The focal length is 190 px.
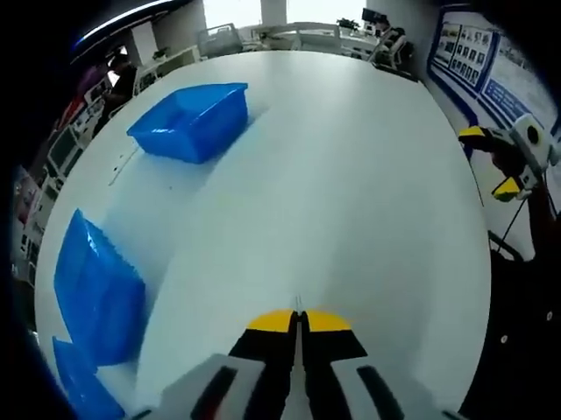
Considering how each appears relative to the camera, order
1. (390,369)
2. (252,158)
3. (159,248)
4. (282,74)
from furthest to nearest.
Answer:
(282,74) > (252,158) > (159,248) > (390,369)

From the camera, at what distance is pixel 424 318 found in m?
0.117

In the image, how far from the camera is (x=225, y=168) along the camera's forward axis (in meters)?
0.183

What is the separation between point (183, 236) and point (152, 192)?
0.091m

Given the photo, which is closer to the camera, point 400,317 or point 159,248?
point 400,317

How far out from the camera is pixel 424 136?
0.720ft

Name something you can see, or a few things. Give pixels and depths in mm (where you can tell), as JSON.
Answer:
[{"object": "wide white round table", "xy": [351, 175], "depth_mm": 178}, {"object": "blue bin", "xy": [188, 121]}]

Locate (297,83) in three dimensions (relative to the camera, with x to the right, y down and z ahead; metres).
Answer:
(0.008, -0.284, 0.282)

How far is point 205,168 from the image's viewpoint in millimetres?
185

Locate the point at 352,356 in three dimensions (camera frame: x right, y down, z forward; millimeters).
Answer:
(25, 54, 60)

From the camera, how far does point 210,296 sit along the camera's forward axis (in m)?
0.129

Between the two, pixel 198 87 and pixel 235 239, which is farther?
pixel 198 87

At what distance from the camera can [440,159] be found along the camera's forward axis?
199 mm

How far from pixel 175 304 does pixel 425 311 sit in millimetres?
218

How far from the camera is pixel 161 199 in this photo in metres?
0.169

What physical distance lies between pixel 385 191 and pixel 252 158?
14.4cm

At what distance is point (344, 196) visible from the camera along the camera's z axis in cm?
16.7

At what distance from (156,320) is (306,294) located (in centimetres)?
13.9
